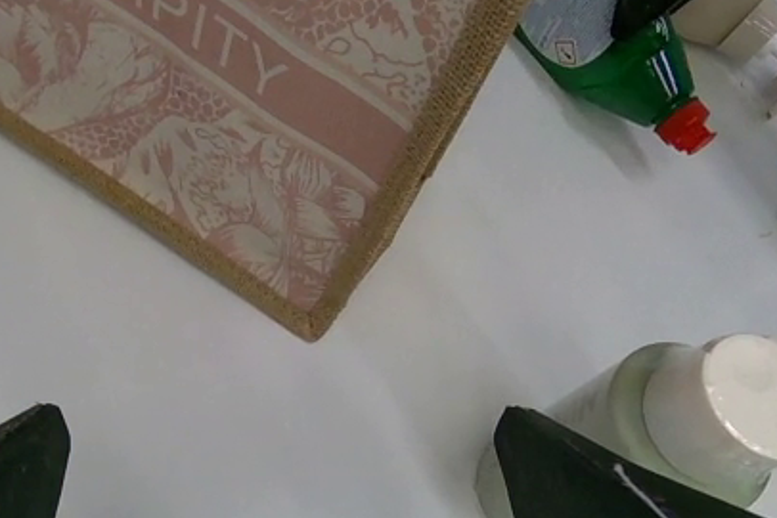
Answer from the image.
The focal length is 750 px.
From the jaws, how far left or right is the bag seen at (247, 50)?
0.018 metres to the left
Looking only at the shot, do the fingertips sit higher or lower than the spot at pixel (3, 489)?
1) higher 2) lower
1) higher
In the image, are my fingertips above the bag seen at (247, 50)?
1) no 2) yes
1) no
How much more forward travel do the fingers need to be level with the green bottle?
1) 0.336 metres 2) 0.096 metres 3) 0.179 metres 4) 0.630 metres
1) 0.336 metres
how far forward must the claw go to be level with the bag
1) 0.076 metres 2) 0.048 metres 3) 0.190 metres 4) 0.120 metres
3) 0.190 metres
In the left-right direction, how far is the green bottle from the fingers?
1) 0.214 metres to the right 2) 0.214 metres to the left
1) 0.214 metres to the right
